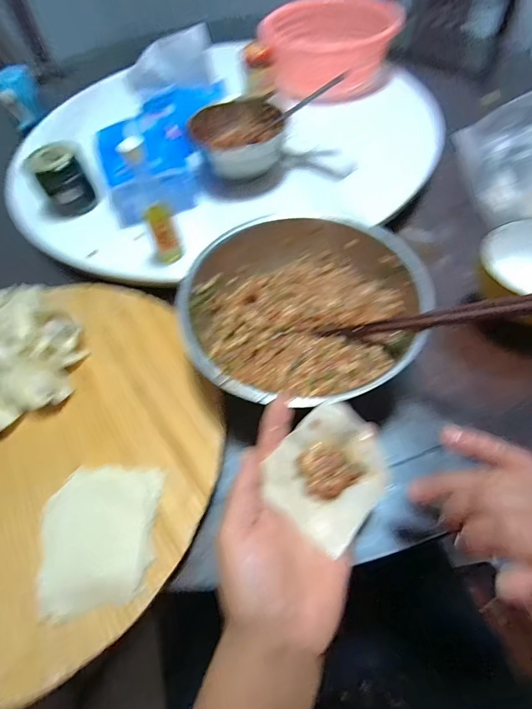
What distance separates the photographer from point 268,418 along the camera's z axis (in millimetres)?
275

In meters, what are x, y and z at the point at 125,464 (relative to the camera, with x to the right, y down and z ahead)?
(-0.126, 0.099, 0.338)

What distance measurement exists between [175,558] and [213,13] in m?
1.74

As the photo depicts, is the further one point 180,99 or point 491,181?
point 180,99

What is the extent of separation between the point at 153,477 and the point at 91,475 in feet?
0.18

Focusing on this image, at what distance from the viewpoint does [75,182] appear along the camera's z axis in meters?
0.52

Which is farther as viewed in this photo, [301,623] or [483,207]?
[483,207]

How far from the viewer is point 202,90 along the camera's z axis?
54.8 cm

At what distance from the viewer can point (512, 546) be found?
0.629ft

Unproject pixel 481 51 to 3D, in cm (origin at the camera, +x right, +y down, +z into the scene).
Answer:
(61.9, -87.0, 108.1)

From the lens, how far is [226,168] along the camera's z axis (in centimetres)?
51.2

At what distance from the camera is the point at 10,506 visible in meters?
0.33

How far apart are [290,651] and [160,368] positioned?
10.64 inches

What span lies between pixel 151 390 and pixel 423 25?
144.4cm

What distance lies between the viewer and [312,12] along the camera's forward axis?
611mm

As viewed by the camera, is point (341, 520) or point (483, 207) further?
point (483, 207)

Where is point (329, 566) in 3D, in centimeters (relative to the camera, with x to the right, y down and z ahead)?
(4.0, 13.3, 23.5)

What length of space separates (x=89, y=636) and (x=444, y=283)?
578mm

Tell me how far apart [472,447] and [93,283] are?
0.45 meters

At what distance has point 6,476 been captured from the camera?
1.138ft

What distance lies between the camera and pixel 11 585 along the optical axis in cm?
30.3

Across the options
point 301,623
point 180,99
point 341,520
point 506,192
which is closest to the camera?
point 301,623

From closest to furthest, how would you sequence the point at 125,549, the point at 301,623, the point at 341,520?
the point at 301,623
the point at 341,520
the point at 125,549
